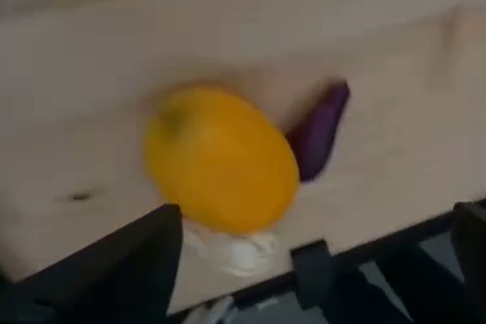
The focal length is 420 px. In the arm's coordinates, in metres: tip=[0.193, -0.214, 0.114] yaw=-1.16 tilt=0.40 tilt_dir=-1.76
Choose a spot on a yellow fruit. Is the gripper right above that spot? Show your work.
Yellow fruit: pixel (222, 167)
Spot straight below the gripper: (225, 62)
Gap right in the image ≈ -0.015 m
Gap up in the image ≈ -0.024 m
Image right, in the arm's axes = (cos(yaw), sin(yaw)) = (cos(-1.16), sin(-1.16)) = (0.399, -0.917)
Image up, in the arm's axes = (-sin(yaw), cos(yaw)) = (0.917, 0.399)
Move = gap right · image right + gap up · image up = -0.015 · (0.399, -0.917) + (-0.024) · (0.917, 0.399) = (-0.028, 0.004) m
Goal = tip + move = (0.193, -0.214) + (-0.028, 0.004) = (0.165, -0.210) m
Distance to move = √((-0.028)² + 0.004²) = 0.028 m
Lined up (within 0.02 m)? 0.028 ≥ 0.02, so no
